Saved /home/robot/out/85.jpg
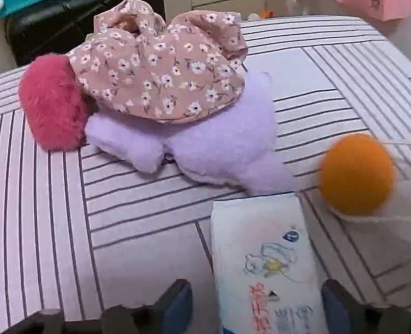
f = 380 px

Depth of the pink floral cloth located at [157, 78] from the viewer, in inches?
7.0 inches
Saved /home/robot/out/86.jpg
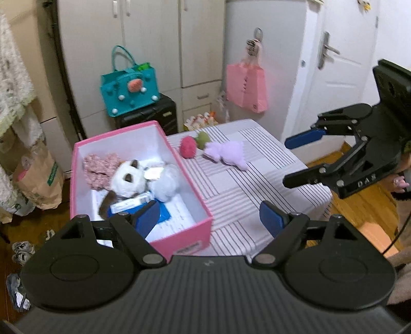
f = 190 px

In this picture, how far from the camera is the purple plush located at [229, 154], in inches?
18.8 inches
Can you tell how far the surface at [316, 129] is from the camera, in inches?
8.7 inches
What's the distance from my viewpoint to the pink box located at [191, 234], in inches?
9.8 inches
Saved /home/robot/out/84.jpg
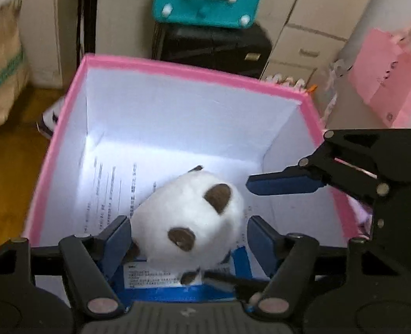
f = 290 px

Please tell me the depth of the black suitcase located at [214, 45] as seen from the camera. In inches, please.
30.7 inches
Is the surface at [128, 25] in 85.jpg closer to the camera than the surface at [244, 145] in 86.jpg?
yes
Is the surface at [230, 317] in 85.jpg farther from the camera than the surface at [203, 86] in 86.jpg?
no
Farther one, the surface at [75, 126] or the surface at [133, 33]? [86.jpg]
the surface at [75, 126]
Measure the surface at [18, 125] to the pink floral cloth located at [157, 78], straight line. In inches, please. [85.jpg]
5.2 inches
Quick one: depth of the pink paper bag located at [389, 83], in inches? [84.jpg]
32.5 inches
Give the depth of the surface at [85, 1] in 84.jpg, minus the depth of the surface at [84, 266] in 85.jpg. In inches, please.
24.7 inches
